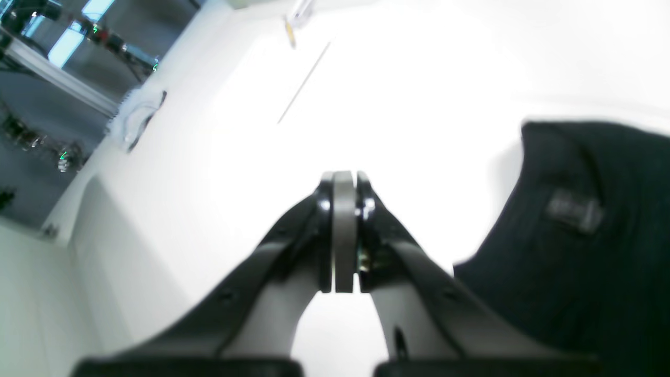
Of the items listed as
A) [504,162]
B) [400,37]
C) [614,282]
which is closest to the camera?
[614,282]

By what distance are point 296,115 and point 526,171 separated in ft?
1.185

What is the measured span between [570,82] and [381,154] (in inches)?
7.76

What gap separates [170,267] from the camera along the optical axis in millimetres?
518

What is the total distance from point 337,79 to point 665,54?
0.372 m

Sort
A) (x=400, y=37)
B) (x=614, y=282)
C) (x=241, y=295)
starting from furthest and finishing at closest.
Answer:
1. (x=400, y=37)
2. (x=614, y=282)
3. (x=241, y=295)

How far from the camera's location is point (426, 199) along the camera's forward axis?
0.980 ft

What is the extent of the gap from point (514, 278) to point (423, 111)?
20.8 centimetres

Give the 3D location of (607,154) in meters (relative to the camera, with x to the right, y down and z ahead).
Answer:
(0.211, -0.029, 0.222)

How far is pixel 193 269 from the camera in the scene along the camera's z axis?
18.89 inches

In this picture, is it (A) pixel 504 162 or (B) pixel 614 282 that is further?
(A) pixel 504 162

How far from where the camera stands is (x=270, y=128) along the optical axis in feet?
1.721

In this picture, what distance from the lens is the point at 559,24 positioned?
29.3cm

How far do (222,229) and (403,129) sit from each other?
336mm

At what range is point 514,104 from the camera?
0.285 m

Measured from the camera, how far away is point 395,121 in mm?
365

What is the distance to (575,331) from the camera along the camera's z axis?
0.194 meters

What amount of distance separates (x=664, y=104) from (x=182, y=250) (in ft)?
2.119

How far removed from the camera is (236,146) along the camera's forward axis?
569mm

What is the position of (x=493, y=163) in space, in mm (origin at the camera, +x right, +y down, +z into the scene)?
(149, -27, 275)

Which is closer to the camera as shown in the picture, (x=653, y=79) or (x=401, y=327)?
(x=401, y=327)

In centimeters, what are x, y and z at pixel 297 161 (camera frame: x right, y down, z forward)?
(-6.7, -4.7, 44.3)

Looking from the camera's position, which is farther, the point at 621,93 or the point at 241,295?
the point at 621,93
